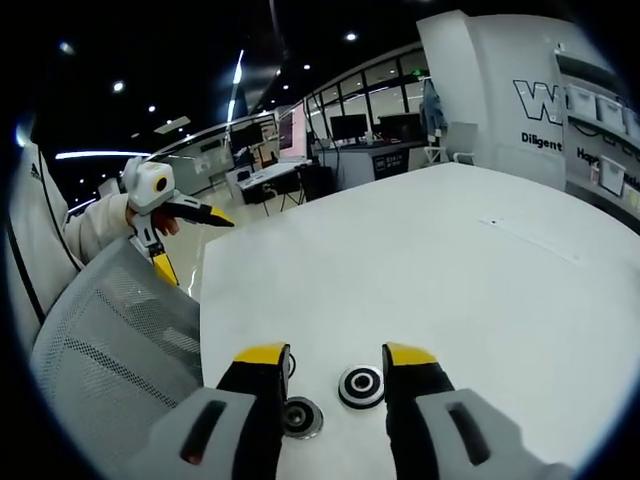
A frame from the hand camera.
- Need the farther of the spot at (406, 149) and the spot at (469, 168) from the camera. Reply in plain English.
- The spot at (406, 149), by depth.
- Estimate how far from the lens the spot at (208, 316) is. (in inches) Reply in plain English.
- Approximately 11.3 inches.
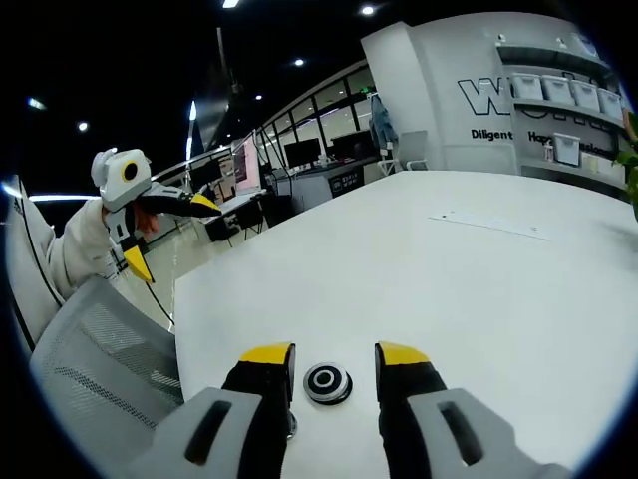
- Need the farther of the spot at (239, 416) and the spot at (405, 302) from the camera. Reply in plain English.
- The spot at (405, 302), by depth.
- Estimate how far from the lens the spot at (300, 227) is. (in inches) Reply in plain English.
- Approximately 24.4 inches.
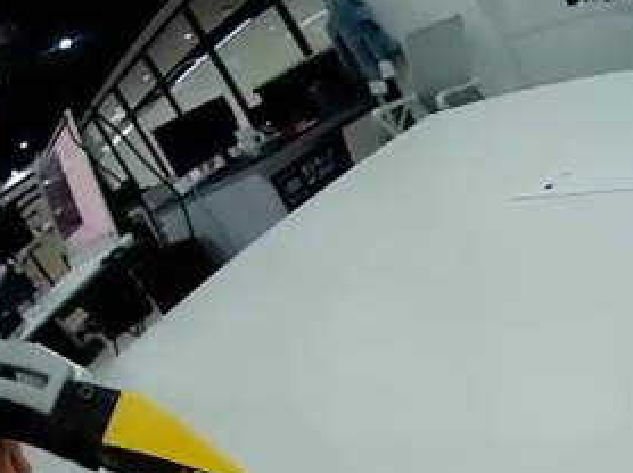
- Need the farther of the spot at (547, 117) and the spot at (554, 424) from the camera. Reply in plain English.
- The spot at (547, 117), by depth.
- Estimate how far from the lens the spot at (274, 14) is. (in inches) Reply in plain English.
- Approximately 146.4 inches.
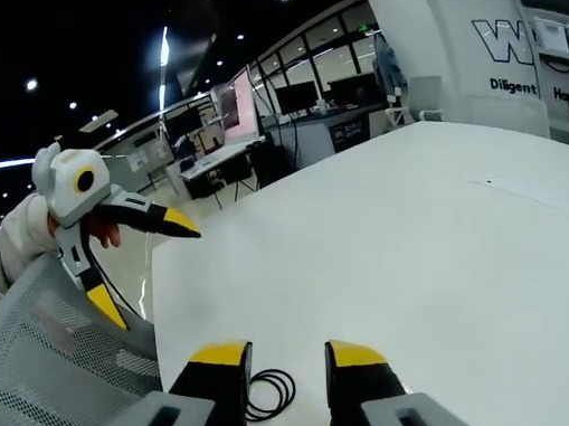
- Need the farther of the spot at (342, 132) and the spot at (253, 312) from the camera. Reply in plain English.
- The spot at (342, 132), by depth.
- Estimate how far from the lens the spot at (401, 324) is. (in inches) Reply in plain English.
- Approximately 7.0 inches.
